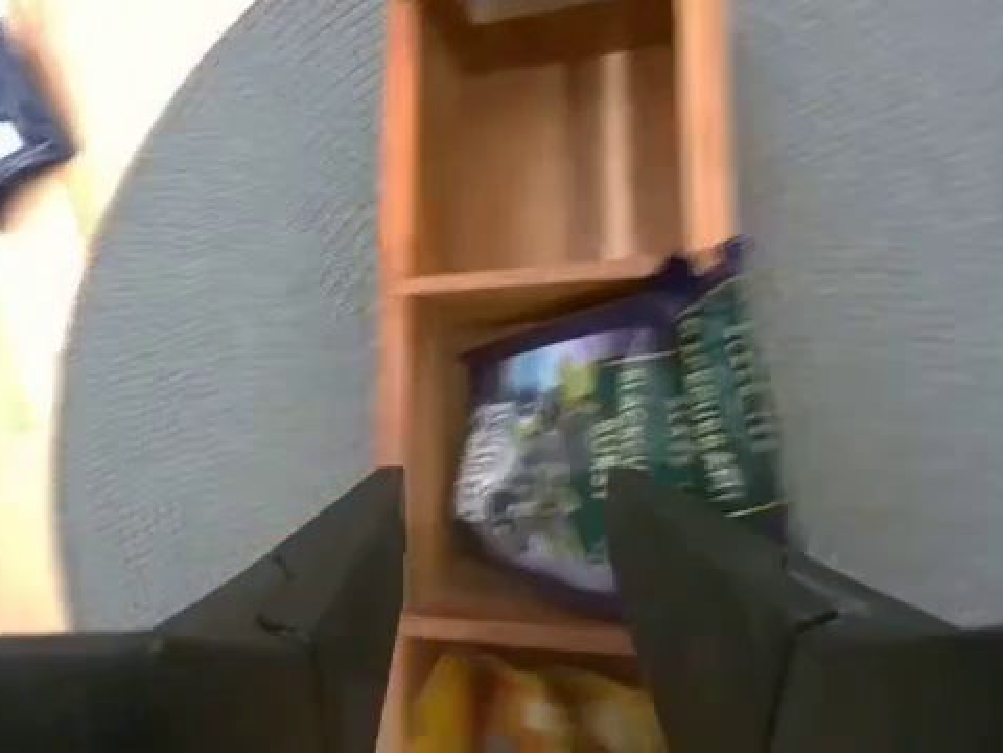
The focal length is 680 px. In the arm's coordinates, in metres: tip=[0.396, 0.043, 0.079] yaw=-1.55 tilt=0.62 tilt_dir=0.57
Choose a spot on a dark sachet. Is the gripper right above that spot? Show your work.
Dark sachet: at (611, 446)
Spot straight below the gripper: (560, 495)
Error right in the picture ≈ 0.012 m
Error up in the picture ≈ 0.010 m
Picture right, in the arm's axes = (cos(yaw), sin(yaw)) = (cos(-1.55), sin(-1.55)) = (0.021, -1.000)
Picture up, in the arm's axes = (-sin(yaw), cos(yaw)) = (1.000, 0.021)
Move = error right × picture right + error up × picture up = 0.012 × (0.021, -1.000) + 0.010 × (1.000, 0.021) = (0.010, -0.012) m
Target = tip + move = (0.396, 0.043) + (0.010, -0.012) = (0.406, 0.031) m
Distance to move = √(0.010² + (-0.012)²) = 0.016 m
Lined up (within 0.02 m)? 0.016 < 0.02, so yes
